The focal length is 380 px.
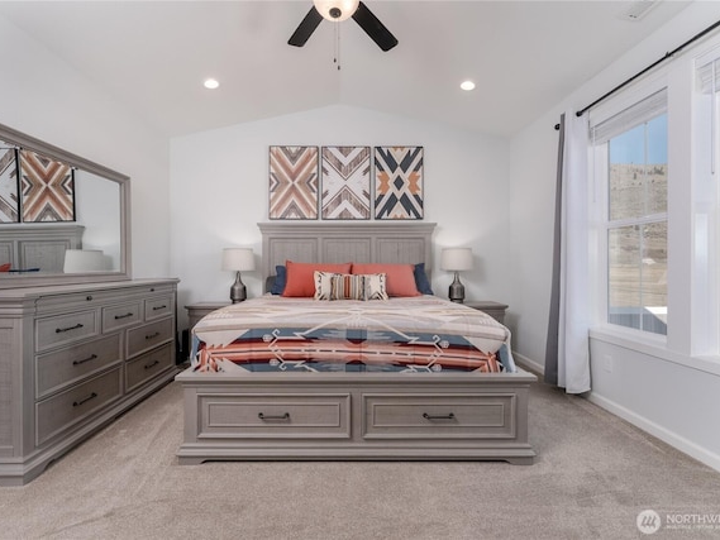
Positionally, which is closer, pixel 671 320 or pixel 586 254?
pixel 671 320

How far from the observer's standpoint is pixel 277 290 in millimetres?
3803

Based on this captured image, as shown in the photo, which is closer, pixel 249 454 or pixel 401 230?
pixel 249 454

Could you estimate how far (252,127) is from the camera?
14.2ft

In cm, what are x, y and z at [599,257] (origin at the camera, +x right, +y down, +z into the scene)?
(190, -10, 313)

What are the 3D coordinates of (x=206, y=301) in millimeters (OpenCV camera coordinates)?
(-1730, 356, 4261)

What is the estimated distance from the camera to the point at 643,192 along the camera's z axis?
108 inches

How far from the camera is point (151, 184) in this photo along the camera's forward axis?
3.90 meters

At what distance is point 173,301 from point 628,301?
12.4 feet

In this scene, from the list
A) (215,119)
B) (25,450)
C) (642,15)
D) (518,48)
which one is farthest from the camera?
(215,119)

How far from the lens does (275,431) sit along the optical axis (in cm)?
205

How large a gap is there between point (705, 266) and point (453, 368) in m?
1.52

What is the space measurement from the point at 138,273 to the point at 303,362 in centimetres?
241

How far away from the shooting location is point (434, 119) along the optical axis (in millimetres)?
4351

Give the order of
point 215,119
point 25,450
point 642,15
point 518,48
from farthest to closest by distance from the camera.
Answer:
point 215,119
point 518,48
point 642,15
point 25,450

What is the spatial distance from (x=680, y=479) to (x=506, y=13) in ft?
9.17

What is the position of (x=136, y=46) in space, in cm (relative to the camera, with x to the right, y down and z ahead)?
(-160, -160, 268)

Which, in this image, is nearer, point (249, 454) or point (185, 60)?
point (249, 454)

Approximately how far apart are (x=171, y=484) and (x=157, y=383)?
1.59 metres

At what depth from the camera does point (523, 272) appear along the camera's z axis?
13.7 ft

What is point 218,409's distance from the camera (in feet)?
6.65

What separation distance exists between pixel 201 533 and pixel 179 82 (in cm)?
331

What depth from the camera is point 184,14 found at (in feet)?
8.09
